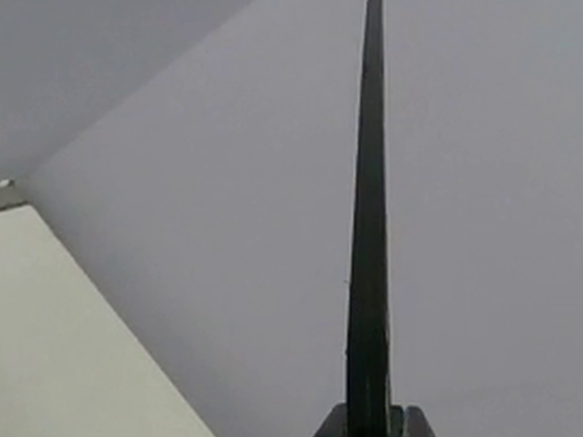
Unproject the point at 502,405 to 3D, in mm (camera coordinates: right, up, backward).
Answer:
(225, -200, -870)

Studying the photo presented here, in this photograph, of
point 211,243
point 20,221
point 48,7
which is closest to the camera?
point 48,7

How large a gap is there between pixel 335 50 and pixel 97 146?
0.26 meters

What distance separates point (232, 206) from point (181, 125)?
0.09 metres

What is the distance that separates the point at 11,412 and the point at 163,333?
0.30 meters

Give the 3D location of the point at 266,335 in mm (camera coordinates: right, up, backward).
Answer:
(-25, -124, -898)

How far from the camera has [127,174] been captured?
89.7 centimetres

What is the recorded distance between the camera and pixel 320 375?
895 millimetres

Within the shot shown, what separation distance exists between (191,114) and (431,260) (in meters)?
0.28

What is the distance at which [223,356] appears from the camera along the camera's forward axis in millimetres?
907

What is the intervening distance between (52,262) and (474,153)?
16.41 inches

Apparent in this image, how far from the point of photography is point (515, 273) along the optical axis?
0.85 meters

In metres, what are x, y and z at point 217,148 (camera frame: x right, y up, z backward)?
(-0.071, 0.068, -0.880)

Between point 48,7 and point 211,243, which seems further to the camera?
point 211,243

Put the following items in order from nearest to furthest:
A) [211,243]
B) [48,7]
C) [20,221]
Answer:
[48,7] → [20,221] → [211,243]

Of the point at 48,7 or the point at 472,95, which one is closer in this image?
the point at 48,7

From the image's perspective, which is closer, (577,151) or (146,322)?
(577,151)

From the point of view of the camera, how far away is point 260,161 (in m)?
0.88

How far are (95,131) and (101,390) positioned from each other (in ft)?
0.93

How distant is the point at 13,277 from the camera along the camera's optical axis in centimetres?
74.3

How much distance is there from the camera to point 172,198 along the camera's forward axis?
894mm

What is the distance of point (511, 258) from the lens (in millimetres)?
850

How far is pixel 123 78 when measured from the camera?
0.81 m
